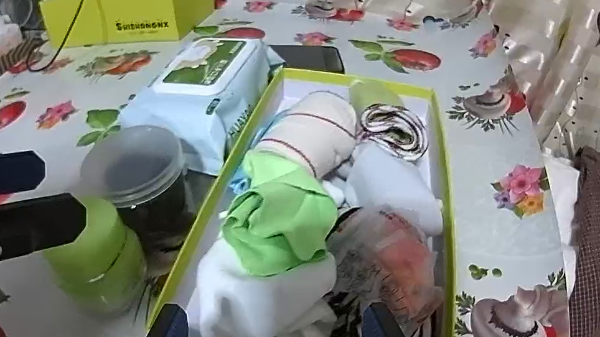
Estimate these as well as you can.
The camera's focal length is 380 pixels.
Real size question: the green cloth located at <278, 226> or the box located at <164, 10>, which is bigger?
the box
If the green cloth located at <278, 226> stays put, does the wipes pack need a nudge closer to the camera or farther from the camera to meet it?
closer
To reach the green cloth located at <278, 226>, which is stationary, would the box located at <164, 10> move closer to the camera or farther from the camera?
closer
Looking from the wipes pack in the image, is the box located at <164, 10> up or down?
up
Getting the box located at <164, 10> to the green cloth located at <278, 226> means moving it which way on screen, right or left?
right
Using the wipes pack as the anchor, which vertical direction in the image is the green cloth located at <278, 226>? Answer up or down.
down
